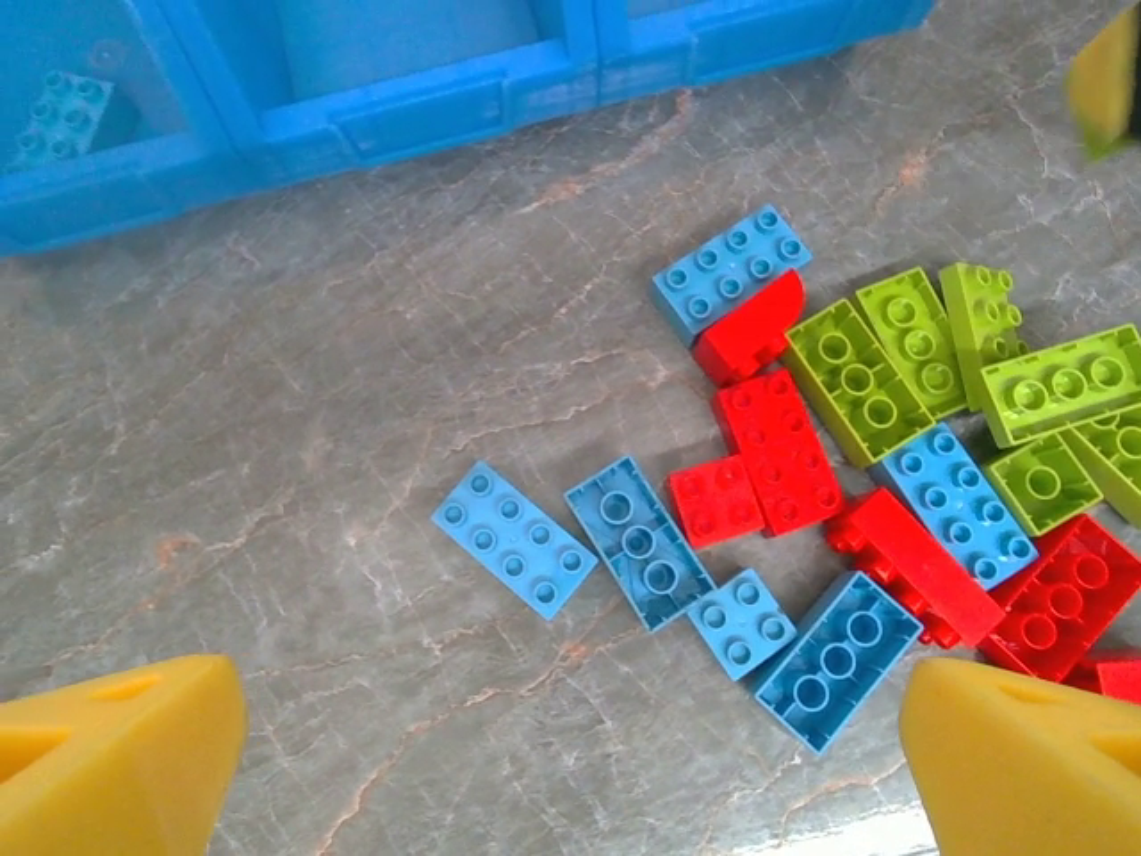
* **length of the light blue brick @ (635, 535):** 0.064 m
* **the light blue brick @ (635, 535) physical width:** 0.032 m
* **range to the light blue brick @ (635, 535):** 0.284 m
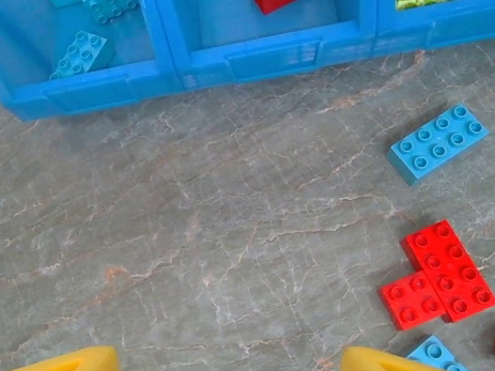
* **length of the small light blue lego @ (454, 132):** 0.067 m
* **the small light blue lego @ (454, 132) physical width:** 0.031 m
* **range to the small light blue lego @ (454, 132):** 0.311 m
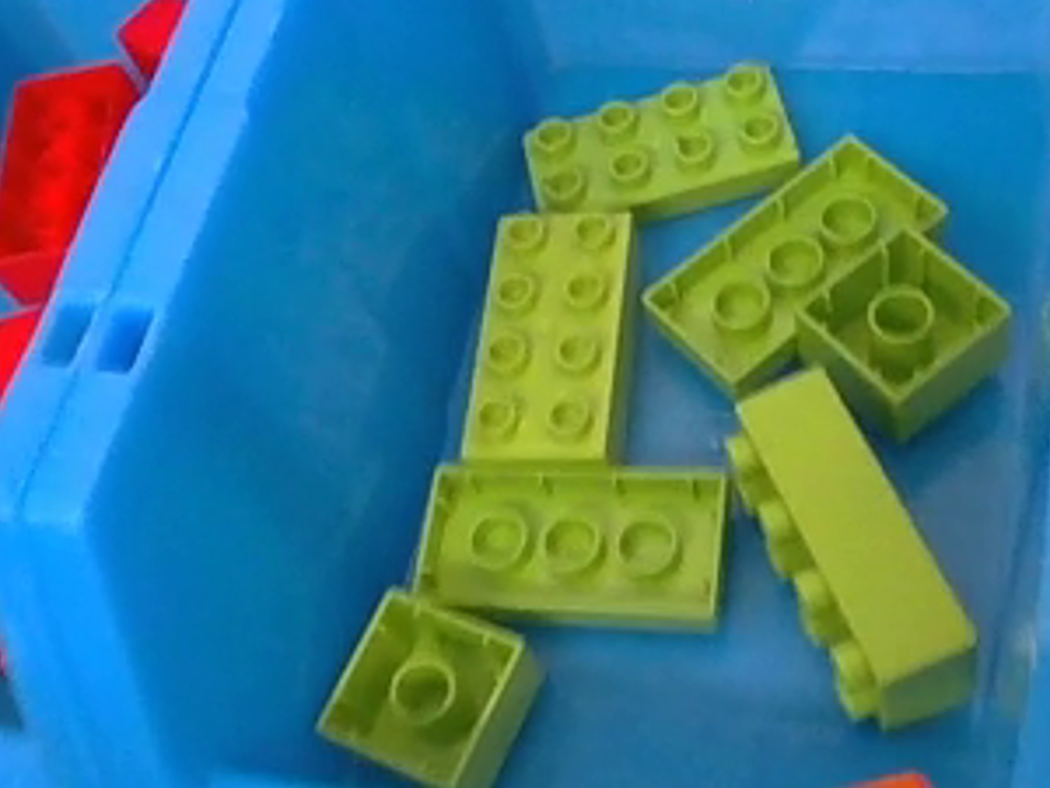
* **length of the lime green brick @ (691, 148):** 0.063 m
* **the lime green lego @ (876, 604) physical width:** 0.024 m
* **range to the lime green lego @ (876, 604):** 0.246 m
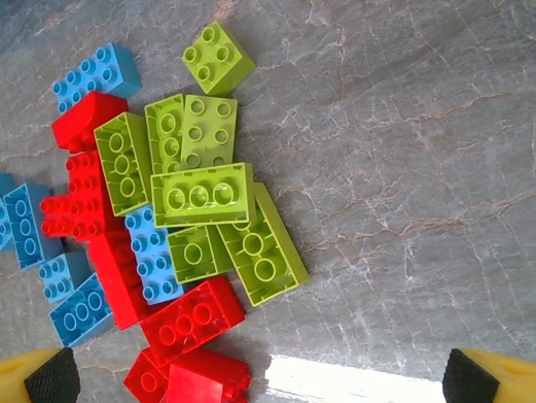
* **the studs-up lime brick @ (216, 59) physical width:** 0.037 m
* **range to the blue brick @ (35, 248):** 0.315 m
